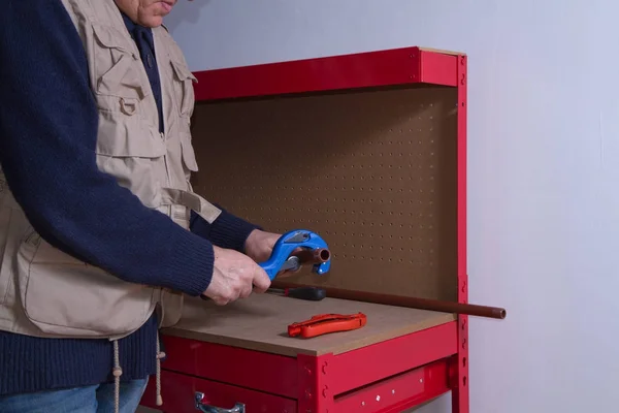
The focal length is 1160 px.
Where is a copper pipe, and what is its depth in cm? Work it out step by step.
Location: (405, 300)
Endpoints: (271, 284), (507, 313)
Size in pixels = sqrt((507 - 271)**2 + (313 - 284)**2) = 238 px
Actual size ~ 59.1 cm
Depth = focal length * actual size / size in pixels = 1160 * 59.1 / 238 = 288.1 cm
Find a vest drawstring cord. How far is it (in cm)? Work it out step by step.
Location: (159, 372)
Endpoints: (158, 331), (159, 405)
Size in pixels = sqrt((159 - 158)**2 + (405 - 331)**2) = 74 px
Actual size ~ 16.0 cm
Depth = focal length * actual size / size in pixels = 1160 * 16.0 / 74 = 250.8 cm
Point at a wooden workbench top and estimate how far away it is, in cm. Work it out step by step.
Location: (287, 311)
Endpoints: (165, 329), (454, 319)
Size in pixels = sqrt((454 - 165)**2 + (329 - 319)**2) = 289 px
Actual size ~ 68.1 cm
Depth = focal length * actual size / size in pixels = 1160 * 68.1 / 289 = 273.3 cm
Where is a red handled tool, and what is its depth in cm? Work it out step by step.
Location: (327, 324)
Endpoints: (288, 330), (366, 318)
Size in pixels = sqrt((366 - 288)**2 + (330 - 318)**2) = 79 px
Actual size ~ 17.7 cm
Depth = focal length * actual size / size in pixels = 1160 * 17.7 / 79 = 259.9 cm
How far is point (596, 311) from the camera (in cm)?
294.3
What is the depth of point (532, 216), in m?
3.04
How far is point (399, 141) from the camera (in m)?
3.04
